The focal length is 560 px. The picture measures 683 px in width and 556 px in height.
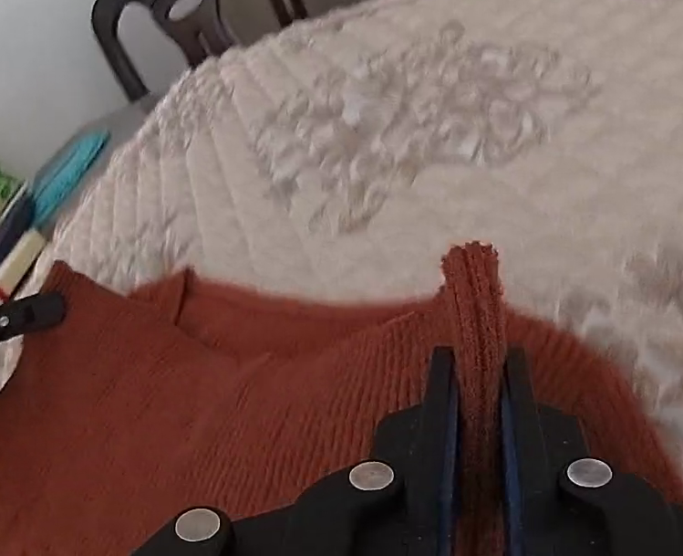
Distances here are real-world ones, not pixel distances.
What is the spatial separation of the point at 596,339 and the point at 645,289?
0.074ft

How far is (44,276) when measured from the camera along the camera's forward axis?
0.452 metres

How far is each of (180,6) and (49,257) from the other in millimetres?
474

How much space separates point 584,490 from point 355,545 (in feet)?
0.106

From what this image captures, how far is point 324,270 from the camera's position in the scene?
9.98 inches

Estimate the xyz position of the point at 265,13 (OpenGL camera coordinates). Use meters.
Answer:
(-0.121, 0.365, -0.727)

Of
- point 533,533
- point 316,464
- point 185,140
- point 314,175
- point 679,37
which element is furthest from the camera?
point 185,140

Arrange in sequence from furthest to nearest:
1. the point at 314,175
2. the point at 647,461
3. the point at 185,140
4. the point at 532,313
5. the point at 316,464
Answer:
the point at 185,140
the point at 314,175
the point at 532,313
the point at 316,464
the point at 647,461

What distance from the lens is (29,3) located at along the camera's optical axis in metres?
0.788

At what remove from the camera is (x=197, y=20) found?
76.6 cm

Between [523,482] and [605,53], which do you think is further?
[605,53]

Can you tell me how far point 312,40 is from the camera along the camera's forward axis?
48.1 centimetres

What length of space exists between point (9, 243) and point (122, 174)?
0.227 meters

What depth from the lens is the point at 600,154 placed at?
0.202 metres

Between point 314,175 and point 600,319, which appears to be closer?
point 600,319

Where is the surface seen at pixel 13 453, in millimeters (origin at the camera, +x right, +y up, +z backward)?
(-174, -91, -245)

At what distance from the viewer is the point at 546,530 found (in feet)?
0.218

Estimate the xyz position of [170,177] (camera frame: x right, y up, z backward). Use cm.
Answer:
(-14.0, 7.6, -43.1)

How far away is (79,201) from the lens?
1.711 ft

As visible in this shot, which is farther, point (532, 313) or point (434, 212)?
point (434, 212)

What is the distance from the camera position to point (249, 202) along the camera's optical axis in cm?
33.3

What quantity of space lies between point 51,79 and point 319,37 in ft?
2.034

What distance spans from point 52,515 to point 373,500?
22.0cm
